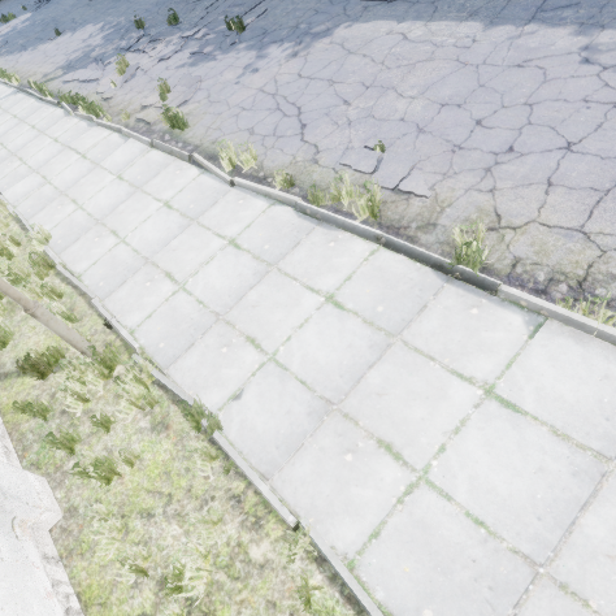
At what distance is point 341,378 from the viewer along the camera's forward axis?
442 cm

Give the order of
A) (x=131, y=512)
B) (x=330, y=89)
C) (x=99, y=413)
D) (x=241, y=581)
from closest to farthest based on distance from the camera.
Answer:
(x=241, y=581) < (x=131, y=512) < (x=99, y=413) < (x=330, y=89)

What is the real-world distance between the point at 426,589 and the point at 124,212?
729cm

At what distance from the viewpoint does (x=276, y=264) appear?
5.68m

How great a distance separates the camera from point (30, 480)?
4.23 metres

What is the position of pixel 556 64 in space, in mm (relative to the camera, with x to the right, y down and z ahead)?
(3624, -3588, 6663)

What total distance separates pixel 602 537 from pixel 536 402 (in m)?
1.06

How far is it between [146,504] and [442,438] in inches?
118

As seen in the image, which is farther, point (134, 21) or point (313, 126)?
point (134, 21)

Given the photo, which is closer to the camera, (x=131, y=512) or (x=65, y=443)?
(x=131, y=512)

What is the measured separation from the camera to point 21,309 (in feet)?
21.6

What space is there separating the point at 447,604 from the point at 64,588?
11.2ft

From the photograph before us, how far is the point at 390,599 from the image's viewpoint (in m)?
3.20

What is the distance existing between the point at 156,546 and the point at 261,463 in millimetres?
1274

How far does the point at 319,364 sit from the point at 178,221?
3.87m

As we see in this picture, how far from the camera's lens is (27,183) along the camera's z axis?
942 cm

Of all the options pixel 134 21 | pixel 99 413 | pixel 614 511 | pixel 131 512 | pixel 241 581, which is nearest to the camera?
pixel 614 511

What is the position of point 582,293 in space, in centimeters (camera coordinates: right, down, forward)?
(265, -14, 436)

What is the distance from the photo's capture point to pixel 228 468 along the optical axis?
4.02 meters

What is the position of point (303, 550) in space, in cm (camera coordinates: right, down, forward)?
(-5, 208, 352)

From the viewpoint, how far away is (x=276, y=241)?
5961 millimetres

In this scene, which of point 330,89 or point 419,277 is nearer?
point 419,277

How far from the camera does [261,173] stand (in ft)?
23.2
